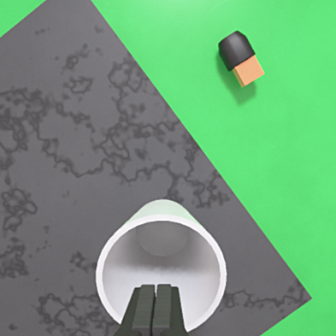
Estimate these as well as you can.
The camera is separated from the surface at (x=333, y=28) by 0.220 m.
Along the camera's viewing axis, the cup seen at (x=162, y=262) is 0.223 m out.
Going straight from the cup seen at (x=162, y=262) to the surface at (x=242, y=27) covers 0.178 m.
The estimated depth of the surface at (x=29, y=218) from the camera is 0.230 m.
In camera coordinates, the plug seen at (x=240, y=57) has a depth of 0.203 m.
